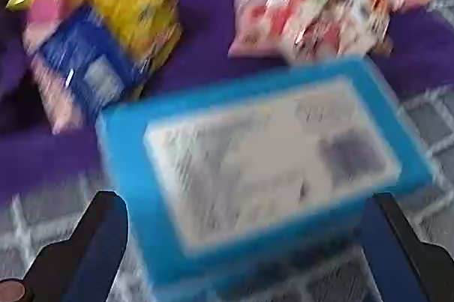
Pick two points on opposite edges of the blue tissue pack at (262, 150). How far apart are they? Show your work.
Real span ≈ 9.1 cm
Edge pixels: (238, 80), (297, 251)
Apparent span = sqrt((297 - 238)^2 + (251 - 80)^2) = 181 px
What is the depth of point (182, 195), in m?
0.20
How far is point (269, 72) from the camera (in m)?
0.32
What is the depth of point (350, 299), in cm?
22.9
